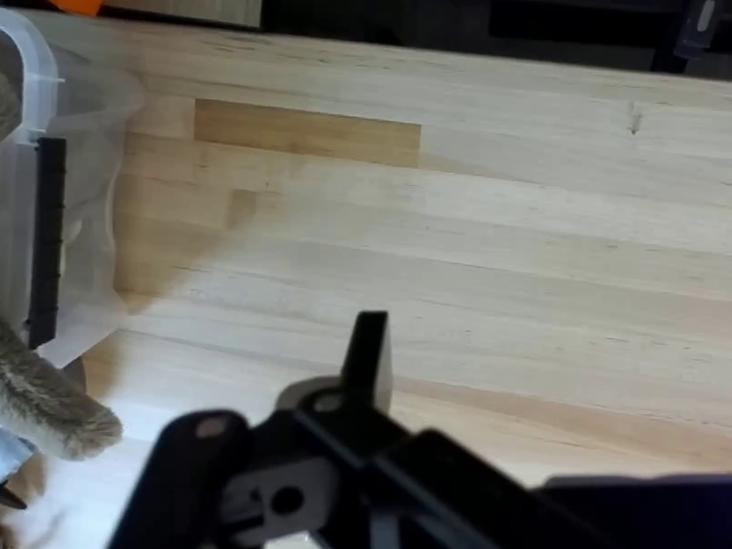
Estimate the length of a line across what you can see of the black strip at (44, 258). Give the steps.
Physical size ~ 13.3 cm
Edge pixels: (39, 345), (52, 138)
Size in the image = sqrt((52 - 39)**2 + (345 - 138)**2) = 207 px
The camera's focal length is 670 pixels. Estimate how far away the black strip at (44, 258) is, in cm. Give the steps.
Distance = focal length * physical size / size in the image = 670 * 13.3 / 207 = 43.0 cm
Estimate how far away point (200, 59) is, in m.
0.523
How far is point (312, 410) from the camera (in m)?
0.113
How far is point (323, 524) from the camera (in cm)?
11.6
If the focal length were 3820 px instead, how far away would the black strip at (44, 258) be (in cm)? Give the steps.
Distance = focal length * physical size / size in the image = 3820 * 13.3 / 207 = 245.4 cm
